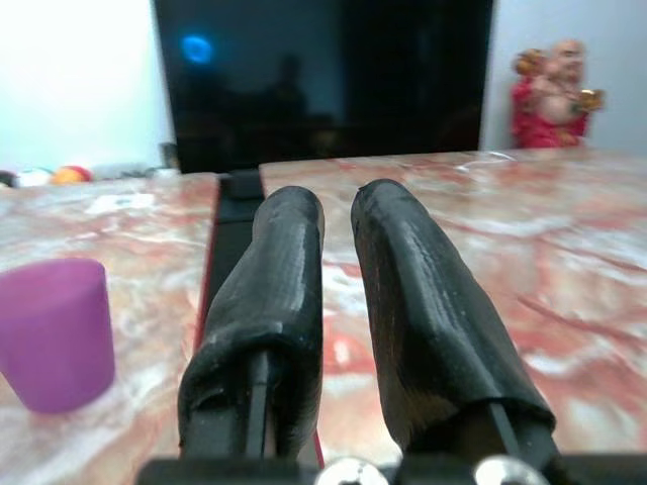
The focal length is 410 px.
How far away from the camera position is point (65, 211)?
2.207 feet

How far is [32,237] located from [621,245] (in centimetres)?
75.1

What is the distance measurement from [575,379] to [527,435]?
0.251m

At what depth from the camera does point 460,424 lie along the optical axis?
0.067 metres

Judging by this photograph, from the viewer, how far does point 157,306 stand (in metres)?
0.372

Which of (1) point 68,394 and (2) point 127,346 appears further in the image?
(2) point 127,346

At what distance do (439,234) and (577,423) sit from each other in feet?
0.737

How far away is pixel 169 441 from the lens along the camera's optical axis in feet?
0.760

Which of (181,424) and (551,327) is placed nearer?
(181,424)

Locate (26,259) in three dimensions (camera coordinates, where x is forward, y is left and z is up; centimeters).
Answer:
(48.4, 35.5, -2.4)

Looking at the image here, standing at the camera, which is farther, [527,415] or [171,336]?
[171,336]

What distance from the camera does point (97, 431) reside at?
9.36 inches

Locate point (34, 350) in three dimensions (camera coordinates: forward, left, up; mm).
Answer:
(217, 155, -59)

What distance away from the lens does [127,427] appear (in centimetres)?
24.1

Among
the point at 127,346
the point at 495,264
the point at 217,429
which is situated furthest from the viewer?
the point at 495,264

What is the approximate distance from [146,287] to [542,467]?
1.335 ft

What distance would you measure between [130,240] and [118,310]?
19.7 centimetres

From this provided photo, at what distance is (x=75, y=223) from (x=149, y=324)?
367mm

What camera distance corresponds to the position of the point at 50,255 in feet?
1.620

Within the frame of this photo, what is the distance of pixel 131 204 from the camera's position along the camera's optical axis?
708 millimetres

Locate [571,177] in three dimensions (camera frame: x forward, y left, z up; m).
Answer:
(0.840, -0.511, 0.127)

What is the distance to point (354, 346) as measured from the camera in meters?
0.300

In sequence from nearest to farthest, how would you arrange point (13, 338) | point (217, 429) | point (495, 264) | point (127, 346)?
point (217, 429), point (13, 338), point (127, 346), point (495, 264)
